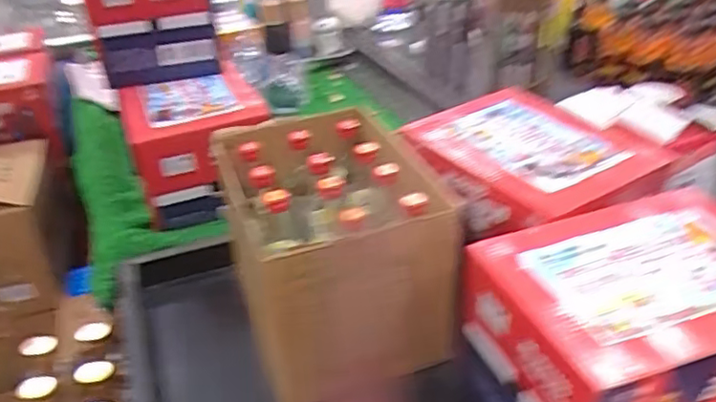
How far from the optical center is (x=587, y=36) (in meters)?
1.440

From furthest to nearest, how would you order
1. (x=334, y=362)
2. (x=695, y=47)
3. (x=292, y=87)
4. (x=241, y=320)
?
(x=292, y=87) → (x=695, y=47) → (x=241, y=320) → (x=334, y=362)

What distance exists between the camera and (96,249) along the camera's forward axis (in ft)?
3.372

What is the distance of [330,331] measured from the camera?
0.763 m

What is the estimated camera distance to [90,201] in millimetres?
1137

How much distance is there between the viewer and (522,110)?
974 mm

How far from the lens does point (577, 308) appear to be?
0.642 metres

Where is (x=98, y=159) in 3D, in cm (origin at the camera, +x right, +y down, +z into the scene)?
(-49.0, -7.8, 116.6)

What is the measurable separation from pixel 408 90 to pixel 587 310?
91.8cm

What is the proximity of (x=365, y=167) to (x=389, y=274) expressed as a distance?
211 mm

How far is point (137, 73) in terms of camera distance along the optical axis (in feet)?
3.582

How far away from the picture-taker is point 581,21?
1.436m

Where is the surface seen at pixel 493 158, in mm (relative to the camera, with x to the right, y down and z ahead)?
(189, -60, 889)

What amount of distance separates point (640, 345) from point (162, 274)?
2.273 ft

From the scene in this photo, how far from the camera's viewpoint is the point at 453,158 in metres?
0.939

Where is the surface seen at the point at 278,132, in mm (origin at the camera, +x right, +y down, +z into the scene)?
(-115, -99, 901)

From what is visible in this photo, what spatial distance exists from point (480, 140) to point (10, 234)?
854 millimetres

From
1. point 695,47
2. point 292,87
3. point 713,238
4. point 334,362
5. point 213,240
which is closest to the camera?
point 713,238

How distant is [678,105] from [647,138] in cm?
18.4

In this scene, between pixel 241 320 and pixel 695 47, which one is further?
pixel 695 47

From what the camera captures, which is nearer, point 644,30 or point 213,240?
point 213,240

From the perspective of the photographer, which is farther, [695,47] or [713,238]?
[695,47]

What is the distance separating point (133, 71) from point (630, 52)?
97.3 centimetres
